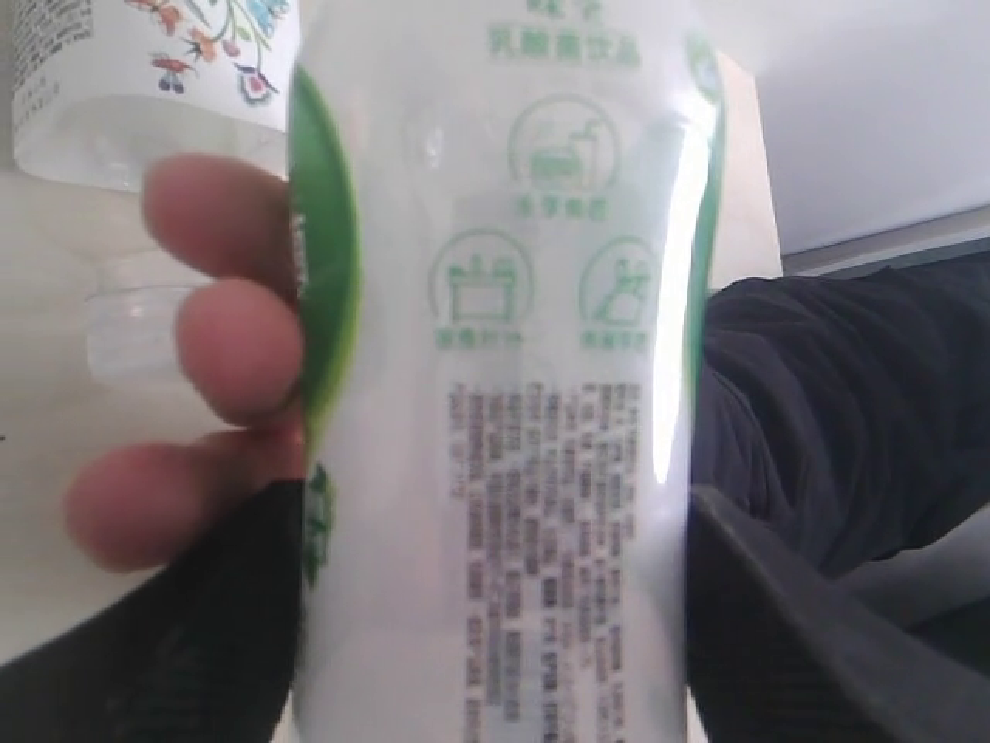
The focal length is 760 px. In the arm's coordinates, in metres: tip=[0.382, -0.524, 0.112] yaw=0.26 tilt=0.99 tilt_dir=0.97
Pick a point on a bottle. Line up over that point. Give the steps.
Bottle: pixel (506, 161)
Where the gripper would land: (131, 528)
Offset right in the image ≈ -0.034 m, after correcting for the viewing angle (in raw pixels, the point is right of the landing spot)
Offset up in the image ≈ 0.042 m
Image right, in the arm's axes = (cos(yaw), sin(yaw)) = (cos(0.26), sin(0.26)) = (0.966, 0.257)
Image up, in the arm's axes = (-sin(yaw), cos(yaw)) = (-0.257, 0.966)
Move = offset right · image right + offset up · image up = -0.034 · (0.966, 0.257) + 0.042 · (-0.257, 0.966) = (-0.044, 0.032) m
Target = tip + move = (0.382, -0.524) + (-0.044, 0.032) = (0.338, -0.492) m
Length of the move = √((-0.044)² + 0.032²) = 0.054 m
Lined up before the move (within 0.02 m)? 0.054 ≥ 0.02, so no
